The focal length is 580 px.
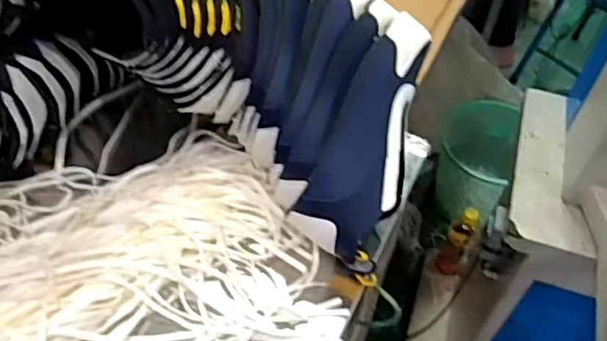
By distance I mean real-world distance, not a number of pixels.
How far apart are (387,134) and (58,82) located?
0.347 meters

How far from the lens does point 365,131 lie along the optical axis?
50.9 cm

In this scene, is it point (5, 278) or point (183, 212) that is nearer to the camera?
point (5, 278)

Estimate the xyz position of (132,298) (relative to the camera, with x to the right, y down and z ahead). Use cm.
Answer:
(-15.0, 11.3, 50.9)

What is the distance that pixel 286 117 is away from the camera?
19.92 inches

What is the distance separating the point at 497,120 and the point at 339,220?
1.189 metres

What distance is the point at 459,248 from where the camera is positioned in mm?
1300

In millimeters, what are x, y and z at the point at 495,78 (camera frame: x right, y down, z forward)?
(511, -245, 1539)

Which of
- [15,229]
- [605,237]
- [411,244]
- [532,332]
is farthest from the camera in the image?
[411,244]

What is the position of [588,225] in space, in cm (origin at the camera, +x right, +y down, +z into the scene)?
(36.5, 7.0, 74.2)

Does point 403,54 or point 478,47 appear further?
point 478,47

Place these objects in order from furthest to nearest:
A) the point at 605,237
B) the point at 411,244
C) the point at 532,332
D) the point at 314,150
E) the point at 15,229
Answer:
1. the point at 411,244
2. the point at 532,332
3. the point at 605,237
4. the point at 15,229
5. the point at 314,150

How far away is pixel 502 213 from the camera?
81.8cm

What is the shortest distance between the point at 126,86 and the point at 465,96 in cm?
111.6

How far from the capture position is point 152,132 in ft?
2.416

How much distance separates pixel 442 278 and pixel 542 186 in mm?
670

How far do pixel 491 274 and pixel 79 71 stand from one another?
0.667 meters

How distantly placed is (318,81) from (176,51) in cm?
13.0

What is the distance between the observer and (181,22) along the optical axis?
490 millimetres

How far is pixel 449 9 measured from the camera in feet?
2.622

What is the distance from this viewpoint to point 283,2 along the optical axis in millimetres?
539

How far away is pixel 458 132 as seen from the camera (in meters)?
1.636

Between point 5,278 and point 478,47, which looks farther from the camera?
point 478,47
